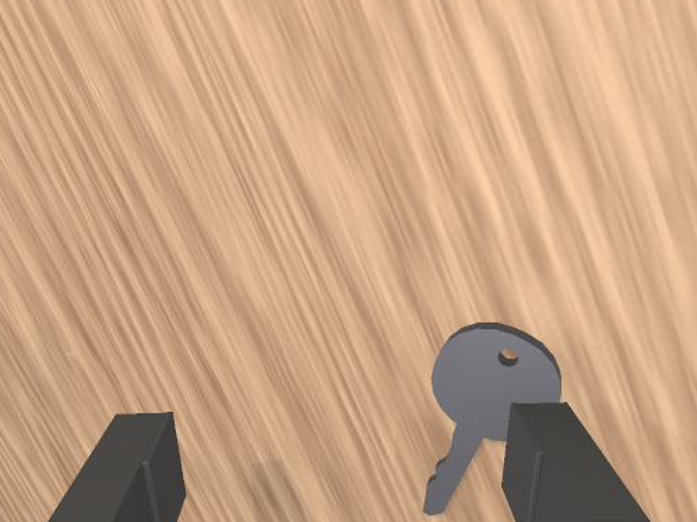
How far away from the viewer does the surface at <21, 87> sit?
approx. 5.6 in
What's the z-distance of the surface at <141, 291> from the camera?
approx. 5.8 in
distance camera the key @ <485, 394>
approx. 4.4 in
